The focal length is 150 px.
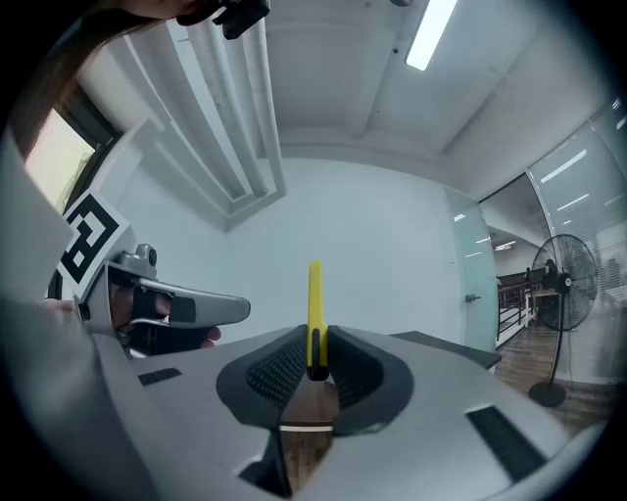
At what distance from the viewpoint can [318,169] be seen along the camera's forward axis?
152.0 cm

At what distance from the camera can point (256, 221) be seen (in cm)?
130.7

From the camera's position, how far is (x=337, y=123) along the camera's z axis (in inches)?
73.78

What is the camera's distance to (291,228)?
4.328ft

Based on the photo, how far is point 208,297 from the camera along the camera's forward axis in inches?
4.49

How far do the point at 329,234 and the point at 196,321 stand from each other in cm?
127.7

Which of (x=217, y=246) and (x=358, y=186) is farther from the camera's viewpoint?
(x=358, y=186)

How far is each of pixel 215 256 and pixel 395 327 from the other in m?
1.752

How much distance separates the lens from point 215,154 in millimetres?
913

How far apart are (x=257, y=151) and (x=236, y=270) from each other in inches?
56.22

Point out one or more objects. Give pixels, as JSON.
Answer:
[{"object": "utility knife", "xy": [314, 311]}]

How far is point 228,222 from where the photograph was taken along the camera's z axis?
1.284 m

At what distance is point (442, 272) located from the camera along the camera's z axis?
4.475 ft

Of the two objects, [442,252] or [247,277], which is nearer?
[247,277]

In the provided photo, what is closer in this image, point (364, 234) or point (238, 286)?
point (238, 286)

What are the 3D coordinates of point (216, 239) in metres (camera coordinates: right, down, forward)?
(-0.903, -0.099, 1.197)

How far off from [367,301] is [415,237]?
89.1 centimetres

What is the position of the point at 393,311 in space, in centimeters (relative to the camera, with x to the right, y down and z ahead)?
(71.0, 56.4, 121.2)
